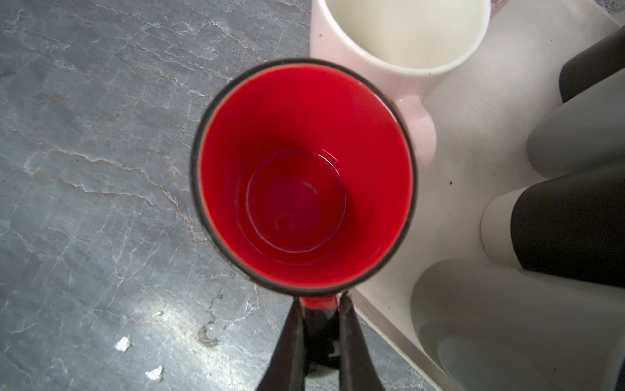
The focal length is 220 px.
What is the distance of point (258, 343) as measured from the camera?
0.164 metres

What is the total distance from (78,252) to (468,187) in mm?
313

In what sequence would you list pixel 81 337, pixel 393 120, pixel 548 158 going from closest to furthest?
pixel 393 120 → pixel 81 337 → pixel 548 158

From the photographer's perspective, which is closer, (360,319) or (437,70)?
(437,70)

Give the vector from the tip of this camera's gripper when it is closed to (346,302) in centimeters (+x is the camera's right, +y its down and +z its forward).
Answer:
(1.1, -0.9, -1.0)

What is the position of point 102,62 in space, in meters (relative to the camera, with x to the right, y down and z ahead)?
(-0.182, -0.097, 0.184)

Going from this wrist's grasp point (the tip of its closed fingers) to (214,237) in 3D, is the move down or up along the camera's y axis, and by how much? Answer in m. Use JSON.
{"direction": "up", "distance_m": 0.035}

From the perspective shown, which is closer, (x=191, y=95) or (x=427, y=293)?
(x=427, y=293)

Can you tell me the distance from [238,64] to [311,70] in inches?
5.47

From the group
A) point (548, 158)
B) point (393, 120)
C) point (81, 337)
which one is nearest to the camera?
point (393, 120)

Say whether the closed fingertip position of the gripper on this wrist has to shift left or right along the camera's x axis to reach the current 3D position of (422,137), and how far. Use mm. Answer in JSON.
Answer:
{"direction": "right", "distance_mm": 47}

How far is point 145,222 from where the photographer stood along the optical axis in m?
0.168

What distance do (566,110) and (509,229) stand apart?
0.347 feet

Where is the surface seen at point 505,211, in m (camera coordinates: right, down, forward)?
(0.144, 0.017, 0.172)

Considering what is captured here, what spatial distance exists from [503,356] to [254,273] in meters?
0.111

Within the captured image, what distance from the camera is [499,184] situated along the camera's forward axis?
7.88 inches

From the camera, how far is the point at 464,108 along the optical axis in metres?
0.208

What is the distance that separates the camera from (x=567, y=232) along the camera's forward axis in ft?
0.411

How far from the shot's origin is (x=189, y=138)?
0.181m

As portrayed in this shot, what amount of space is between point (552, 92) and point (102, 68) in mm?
416

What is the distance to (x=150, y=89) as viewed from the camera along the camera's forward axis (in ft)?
0.605

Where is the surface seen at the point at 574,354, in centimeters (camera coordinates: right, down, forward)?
(8.3, 5.1, 7.2)

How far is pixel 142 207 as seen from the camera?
170 mm

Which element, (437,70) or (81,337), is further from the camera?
(81,337)

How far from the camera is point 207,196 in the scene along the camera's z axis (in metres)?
0.077

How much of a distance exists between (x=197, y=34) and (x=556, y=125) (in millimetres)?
315

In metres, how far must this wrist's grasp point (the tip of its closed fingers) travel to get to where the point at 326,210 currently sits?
0.058
